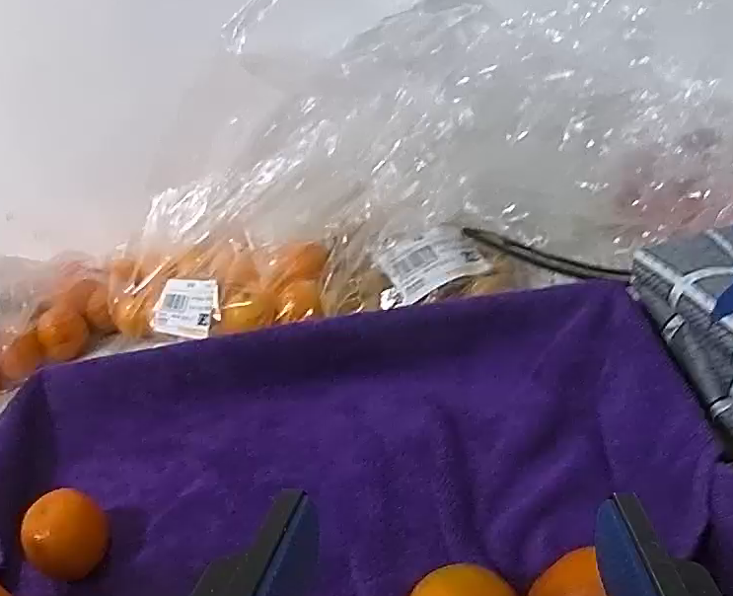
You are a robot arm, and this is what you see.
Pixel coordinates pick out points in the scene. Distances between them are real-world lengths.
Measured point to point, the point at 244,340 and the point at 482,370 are 118 mm apart.
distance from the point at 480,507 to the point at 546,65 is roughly 279 mm
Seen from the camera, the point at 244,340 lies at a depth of 298 mm.
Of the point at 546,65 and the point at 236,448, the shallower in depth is the point at 236,448.
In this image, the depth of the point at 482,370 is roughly 268 mm.
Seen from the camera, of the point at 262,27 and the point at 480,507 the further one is the point at 262,27.
